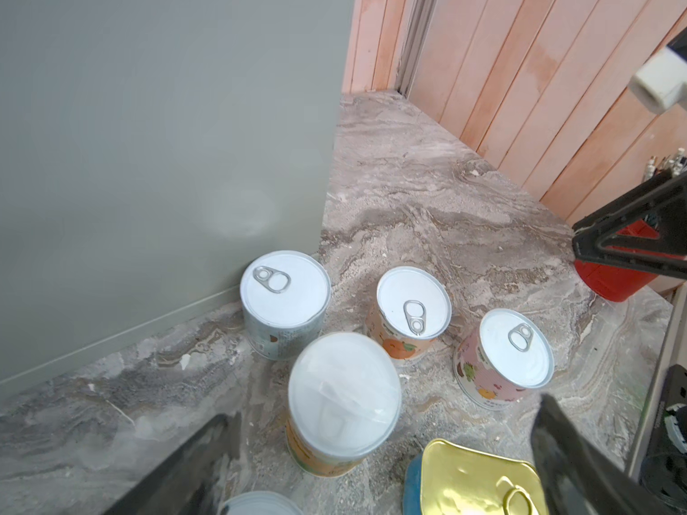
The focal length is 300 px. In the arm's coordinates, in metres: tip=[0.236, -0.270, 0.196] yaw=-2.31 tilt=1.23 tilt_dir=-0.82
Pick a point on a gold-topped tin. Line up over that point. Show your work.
Gold-topped tin: pixel (469, 480)
Going straight down, the gripper lands at: (320, 506)
Error right in the picture ≈ 0.102 m
Error up in the picture ≈ 0.010 m
Picture right, in the arm's axes = (cos(yaw), sin(yaw)) = (cos(-2.31), sin(-2.31)) = (-0.674, -0.739)
Picture up, in the arm's axes = (-sin(yaw), cos(yaw)) = (0.739, -0.674)
Move = error right × picture right + error up × picture up = 0.102 × (-0.674, -0.739) + 0.010 × (0.739, -0.674) = (-0.061, -0.082) m
New position = tip + move = (0.236, -0.270) + (-0.061, -0.082) = (0.175, -0.352) m
Length of the move = √((-0.061)² + (-0.082)²) = 0.102 m
Lined up already (within 0.02 m)? 0.102 ≥ 0.02, so no
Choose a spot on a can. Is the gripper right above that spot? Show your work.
Can: pixel (283, 282)
Going straight down, the gripper lands at: (320, 506)
Error right in the picture ≈ -0.056 m
Error up in the picture ≈ 0.138 m
Picture right, in the arm's axes = (cos(yaw), sin(yaw)) = (cos(-2.31), sin(-2.31)) = (-0.674, -0.739)
Picture up, in the arm's axes = (-sin(yaw), cos(yaw)) = (0.739, -0.674)
Move = error right × picture right + error up × picture up = -0.056 × (-0.674, -0.739) + 0.138 × (0.739, -0.674) = (0.140, -0.052) m
New position = tip + move = (0.236, -0.270) + (0.140, -0.052) = (0.376, -0.322) m
Length of the move = √(0.140² + (-0.052)²) = 0.149 m
Lined up (within 0.02 m)? 0.149 ≥ 0.02, so no
